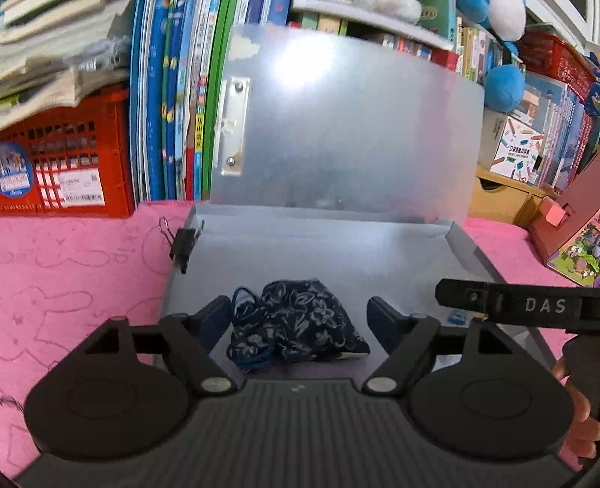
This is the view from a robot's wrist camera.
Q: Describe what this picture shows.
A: A black gripper reaches toward a dark floral drawstring pouch in an open grey box on a pink cloth, with books and baskets behind it.
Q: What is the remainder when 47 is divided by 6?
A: The remainder is 5.
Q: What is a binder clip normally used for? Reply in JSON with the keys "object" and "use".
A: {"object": "binder clip", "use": "holding sheets of paper together"}
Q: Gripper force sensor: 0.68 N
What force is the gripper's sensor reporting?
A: The gripper's sensor is reporting 0.68 N.
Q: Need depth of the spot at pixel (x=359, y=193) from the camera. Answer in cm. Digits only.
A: 30.4
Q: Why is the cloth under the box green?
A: The cloth isn't green; it's pink.
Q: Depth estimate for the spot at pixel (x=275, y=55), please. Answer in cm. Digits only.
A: 23.3
